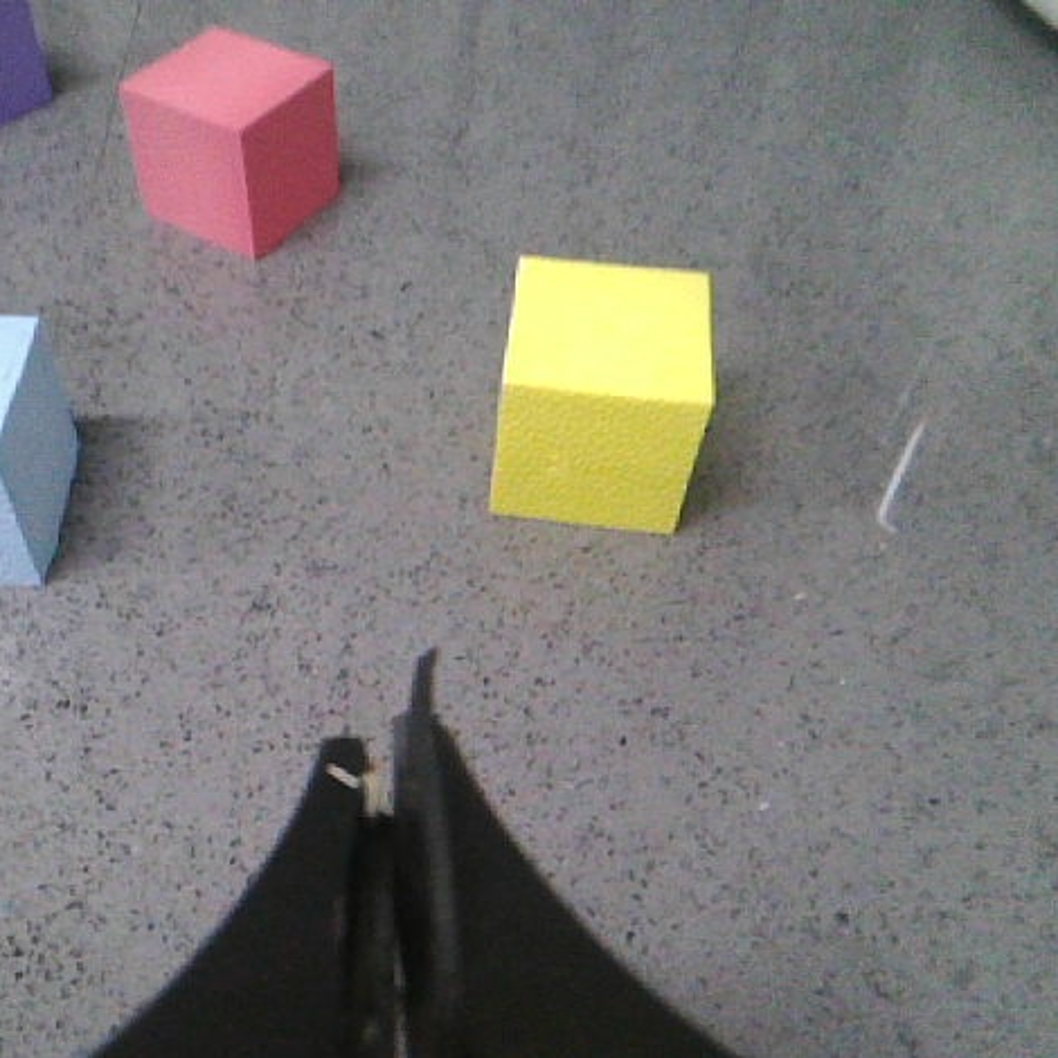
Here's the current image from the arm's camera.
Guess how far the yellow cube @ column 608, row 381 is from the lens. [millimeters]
about 317 mm
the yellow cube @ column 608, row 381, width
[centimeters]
about 5.8 cm
